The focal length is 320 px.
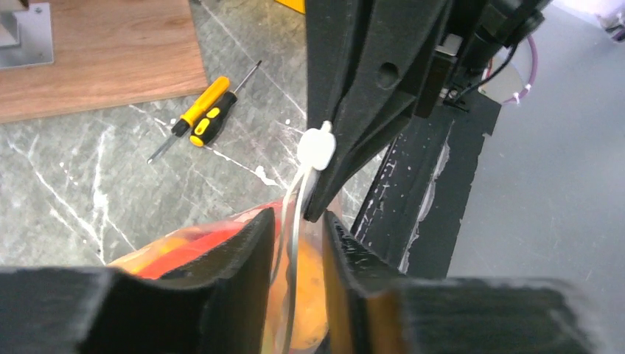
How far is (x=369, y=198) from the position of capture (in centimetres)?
39.7

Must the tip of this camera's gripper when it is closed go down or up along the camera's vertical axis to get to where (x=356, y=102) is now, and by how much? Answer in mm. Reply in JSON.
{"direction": "up", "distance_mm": 48}

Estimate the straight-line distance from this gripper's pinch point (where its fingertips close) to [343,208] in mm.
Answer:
243

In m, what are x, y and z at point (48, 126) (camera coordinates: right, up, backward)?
(-0.306, 0.061, -0.366)

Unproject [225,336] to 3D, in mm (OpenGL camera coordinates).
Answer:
(-18, -32, -65)

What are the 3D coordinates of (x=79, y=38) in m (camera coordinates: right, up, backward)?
(-0.296, 0.179, -0.400)

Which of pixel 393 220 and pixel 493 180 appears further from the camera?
pixel 493 180

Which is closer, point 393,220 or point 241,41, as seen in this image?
point 393,220

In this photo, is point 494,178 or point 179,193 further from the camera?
point 494,178

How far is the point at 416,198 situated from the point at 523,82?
29.8 centimetres

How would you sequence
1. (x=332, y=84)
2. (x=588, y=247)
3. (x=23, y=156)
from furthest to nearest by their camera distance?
1. (x=588, y=247)
2. (x=23, y=156)
3. (x=332, y=84)

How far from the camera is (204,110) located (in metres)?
0.39

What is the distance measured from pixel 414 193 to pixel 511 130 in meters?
0.20

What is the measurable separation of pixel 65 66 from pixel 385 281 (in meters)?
0.47

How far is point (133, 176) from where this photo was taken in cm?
36.0

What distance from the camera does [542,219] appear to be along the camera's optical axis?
0.42 metres

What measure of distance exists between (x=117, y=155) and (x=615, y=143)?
0.71 m

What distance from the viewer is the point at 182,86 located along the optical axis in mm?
400

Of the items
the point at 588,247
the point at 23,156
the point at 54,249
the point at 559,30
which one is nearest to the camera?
the point at 54,249

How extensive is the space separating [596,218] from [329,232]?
0.51 metres

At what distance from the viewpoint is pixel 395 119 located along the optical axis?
171 mm

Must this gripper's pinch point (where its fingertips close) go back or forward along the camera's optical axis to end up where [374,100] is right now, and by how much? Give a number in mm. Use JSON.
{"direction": "back", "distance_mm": 25}

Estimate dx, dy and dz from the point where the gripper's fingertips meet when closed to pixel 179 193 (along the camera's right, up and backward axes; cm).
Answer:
(-14.5, 0.1, -21.2)

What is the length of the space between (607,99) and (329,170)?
2.096ft

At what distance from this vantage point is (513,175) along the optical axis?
0.44 metres

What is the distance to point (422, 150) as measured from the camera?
433 millimetres

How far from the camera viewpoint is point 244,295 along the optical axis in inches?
3.19
